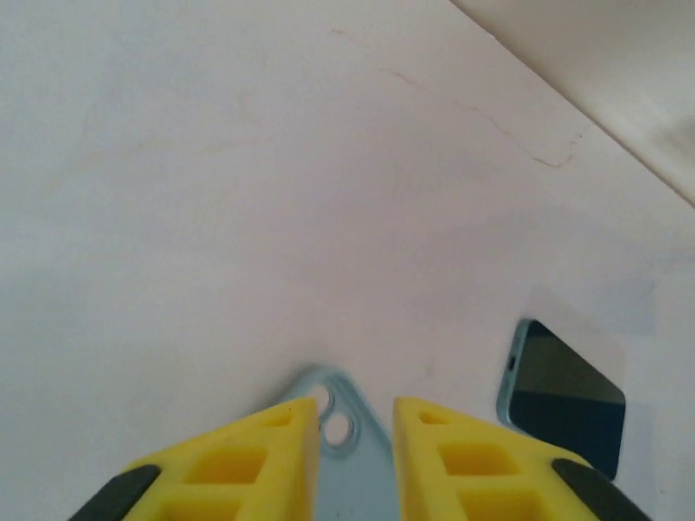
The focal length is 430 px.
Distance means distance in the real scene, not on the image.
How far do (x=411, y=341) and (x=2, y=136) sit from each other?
185 millimetres

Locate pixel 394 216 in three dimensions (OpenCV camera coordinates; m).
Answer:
(0.024, -0.023, 0.223)

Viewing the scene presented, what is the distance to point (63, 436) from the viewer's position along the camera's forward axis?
133 millimetres

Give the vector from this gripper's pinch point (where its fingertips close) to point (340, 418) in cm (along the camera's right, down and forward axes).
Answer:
(-0.5, 3.7, 9.9)

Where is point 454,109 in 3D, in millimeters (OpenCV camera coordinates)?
(65, -92, 258)

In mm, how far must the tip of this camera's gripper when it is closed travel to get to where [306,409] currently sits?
15

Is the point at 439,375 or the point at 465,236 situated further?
the point at 465,236

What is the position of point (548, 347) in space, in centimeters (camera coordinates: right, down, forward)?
(13.3, 5.8, 28.2)

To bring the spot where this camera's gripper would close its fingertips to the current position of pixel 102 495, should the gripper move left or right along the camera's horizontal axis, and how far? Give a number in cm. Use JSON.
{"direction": "left", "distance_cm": 3.5}

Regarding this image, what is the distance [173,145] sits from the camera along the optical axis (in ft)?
0.525

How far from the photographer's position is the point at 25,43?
0.136 meters

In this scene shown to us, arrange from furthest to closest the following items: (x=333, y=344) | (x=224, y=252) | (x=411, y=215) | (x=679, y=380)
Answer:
(x=679, y=380), (x=411, y=215), (x=333, y=344), (x=224, y=252)

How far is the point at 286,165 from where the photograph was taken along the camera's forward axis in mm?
188

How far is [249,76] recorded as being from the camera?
181 millimetres

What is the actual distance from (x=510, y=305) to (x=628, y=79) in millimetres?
203

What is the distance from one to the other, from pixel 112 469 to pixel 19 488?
0.024 meters

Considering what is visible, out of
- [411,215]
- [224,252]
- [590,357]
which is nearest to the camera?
[224,252]

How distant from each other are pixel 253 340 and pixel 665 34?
0.321 meters

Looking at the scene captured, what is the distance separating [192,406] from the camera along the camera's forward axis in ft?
0.512

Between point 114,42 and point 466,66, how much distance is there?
0.663 ft

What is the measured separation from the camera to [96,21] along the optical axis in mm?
148

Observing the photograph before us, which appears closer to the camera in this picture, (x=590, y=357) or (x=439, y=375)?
(x=439, y=375)

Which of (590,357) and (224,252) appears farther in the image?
(590,357)

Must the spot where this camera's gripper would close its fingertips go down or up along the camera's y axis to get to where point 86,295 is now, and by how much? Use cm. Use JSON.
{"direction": "up", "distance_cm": 2.3}

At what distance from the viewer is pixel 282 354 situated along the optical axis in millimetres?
179

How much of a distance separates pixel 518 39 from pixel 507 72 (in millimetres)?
24

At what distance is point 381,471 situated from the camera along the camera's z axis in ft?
0.667
